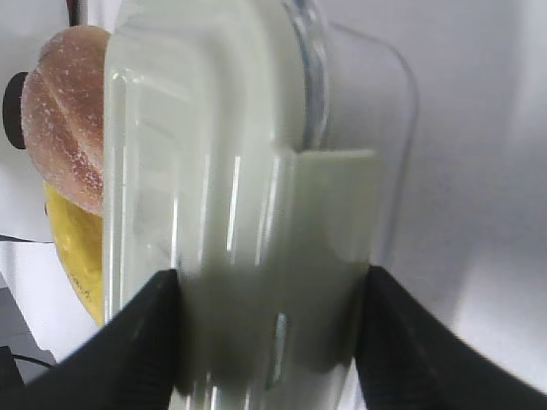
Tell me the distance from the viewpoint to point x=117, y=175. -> ~13.8 cm
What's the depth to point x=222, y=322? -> ~10.3 cm
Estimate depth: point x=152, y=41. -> ~11.7 cm
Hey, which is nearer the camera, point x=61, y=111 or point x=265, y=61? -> point x=265, y=61
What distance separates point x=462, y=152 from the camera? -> ~12.6 cm
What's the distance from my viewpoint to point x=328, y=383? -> ~10.7 cm
